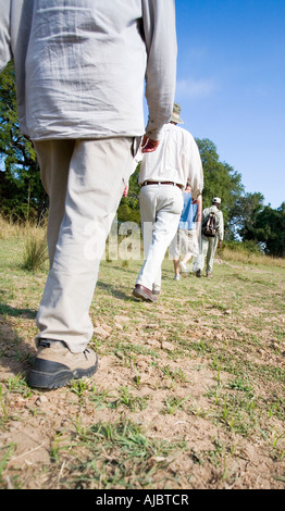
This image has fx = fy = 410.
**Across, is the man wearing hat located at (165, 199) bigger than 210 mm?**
yes

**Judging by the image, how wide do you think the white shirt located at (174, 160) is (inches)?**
21.4 in, roughly.

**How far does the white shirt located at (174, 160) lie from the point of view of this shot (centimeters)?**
About 341.5 cm.

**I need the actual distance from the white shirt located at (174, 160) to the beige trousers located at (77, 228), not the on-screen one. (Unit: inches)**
It's about 73.8 in.

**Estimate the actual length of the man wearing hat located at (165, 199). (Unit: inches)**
It's 65.0 in long.

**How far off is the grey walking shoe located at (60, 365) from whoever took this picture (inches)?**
The depth is 66.8 in.

